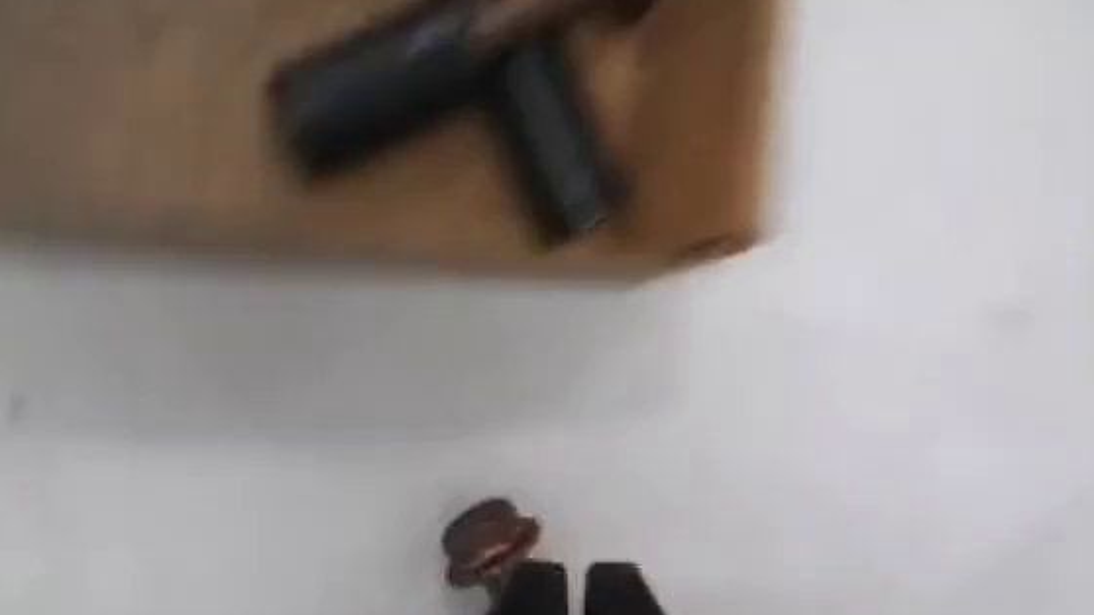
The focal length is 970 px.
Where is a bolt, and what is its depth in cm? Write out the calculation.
Pixel: (490, 541)
Edge pixels: (447, 581), (517, 512)
Size in the image = sqrt((517 - 447)^2 + (581 - 512)^2) = 98 px
True size: about 2.0 cm
Distance from the camera = focal length * true size / size in the image = 970 * 2.0 / 98 = 19.8 cm
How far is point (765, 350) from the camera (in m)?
0.245
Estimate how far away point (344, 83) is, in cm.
18.0
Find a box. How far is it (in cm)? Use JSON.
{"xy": [132, 164], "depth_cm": 18.1}
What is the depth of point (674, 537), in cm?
23.0
